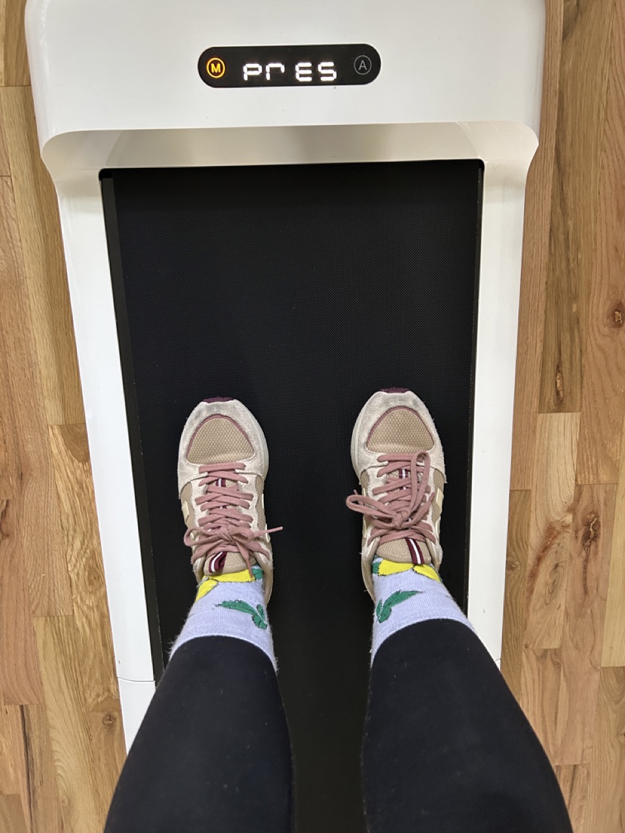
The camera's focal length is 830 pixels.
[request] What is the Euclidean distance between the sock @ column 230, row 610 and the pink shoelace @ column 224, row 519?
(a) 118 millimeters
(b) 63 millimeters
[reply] a
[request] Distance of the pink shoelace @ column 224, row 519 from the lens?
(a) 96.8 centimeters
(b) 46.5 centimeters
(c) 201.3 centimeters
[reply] a
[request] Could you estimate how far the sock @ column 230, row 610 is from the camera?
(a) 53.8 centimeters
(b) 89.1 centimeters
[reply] b
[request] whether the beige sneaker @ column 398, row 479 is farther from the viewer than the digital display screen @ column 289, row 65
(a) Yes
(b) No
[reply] a
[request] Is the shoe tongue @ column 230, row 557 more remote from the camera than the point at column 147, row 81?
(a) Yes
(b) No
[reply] a
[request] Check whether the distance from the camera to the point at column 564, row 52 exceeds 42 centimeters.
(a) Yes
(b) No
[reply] a
